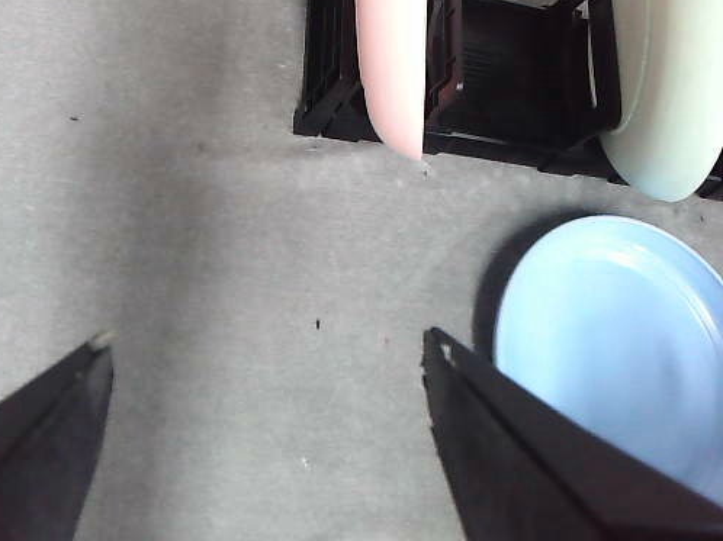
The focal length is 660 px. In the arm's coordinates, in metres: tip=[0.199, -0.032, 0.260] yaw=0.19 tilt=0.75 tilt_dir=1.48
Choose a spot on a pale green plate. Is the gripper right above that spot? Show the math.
Pale green plate: at (665, 19)
Spot straight below the gripper: (155, 408)
Offset right in the image ≈ 0.208 m
Offset up in the image ≈ 0.166 m
Image right, in the arm's axes = (cos(yaw), sin(yaw)) = (cos(0.19), sin(0.19)) = (0.982, 0.189)
Image up, in the arm's axes = (-sin(yaw), cos(yaw)) = (-0.189, 0.982)
Move = offset right × image right + offset up × image up = 0.208 × (0.982, 0.189) + 0.166 × (-0.189, 0.982) = (0.173, 0.202) m
Goal = tip + move = (0.199, -0.032) + (0.173, 0.202) = (0.372, 0.170) m
Length of the move = √(0.173² + 0.202²) = 0.266 m
Lined up (within 0.02 m)? 0.266 ≥ 0.02, so no
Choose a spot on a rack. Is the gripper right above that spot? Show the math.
Rack: at (505, 63)
Spot straight below the gripper: (155, 408)
Offset right in the image ≈ 0.221 m
Offset up in the image ≈ 0.225 m
Image right, in the arm's axes = (cos(yaw), sin(yaw)) = (cos(0.19), sin(0.19)) = (0.982, 0.189)
Image up, in the arm's axes = (-sin(yaw), cos(yaw)) = (-0.189, 0.982)
Move = offset right × image right + offset up × image up = 0.221 × (0.982, 0.189) + 0.225 × (-0.189, 0.982) = (0.174, 0.263) m
Goal = tip + move = (0.199, -0.032) + (0.174, 0.263) = (0.373, 0.231) m
Length of the move = √(0.174² + 0.263²) = 0.315 m
Lined up (within 0.02 m)? 0.315 ≥ 0.02, so no
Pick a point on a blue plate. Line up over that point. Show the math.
Blue plate: at (614, 340)
Spot straight below the gripper: (155, 408)
Offset right in the image ≈ 0.282 m
Offset up in the image ≈ 0.043 m
Image right, in the arm's axes = (cos(yaw), sin(yaw)) = (cos(0.19), sin(0.19)) = (0.982, 0.189)
Image up, in the arm's axes = (-sin(yaw), cos(yaw)) = (-0.189, 0.982)
Move = offset right × image right + offset up × image up = 0.282 × (0.982, 0.189) + 0.043 × (-0.189, 0.982) = (0.269, 0.096) m
Goal = tip + move = (0.199, -0.032) + (0.269, 0.096) = (0.468, 0.064) m
Length of the move = √(0.269² + 0.096²) = 0.286 m
Already lined up (within 0.02 m)? 0.286 ≥ 0.02, so no
